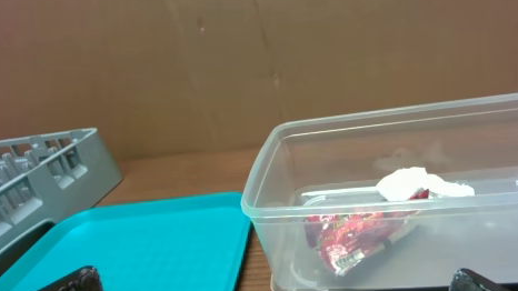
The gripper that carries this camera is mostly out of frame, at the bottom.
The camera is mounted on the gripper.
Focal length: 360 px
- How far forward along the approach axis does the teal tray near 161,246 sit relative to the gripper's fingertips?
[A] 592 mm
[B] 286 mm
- [B]
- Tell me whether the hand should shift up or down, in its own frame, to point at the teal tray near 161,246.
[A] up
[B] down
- [B]
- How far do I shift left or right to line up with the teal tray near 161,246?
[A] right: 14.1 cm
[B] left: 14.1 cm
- [B]
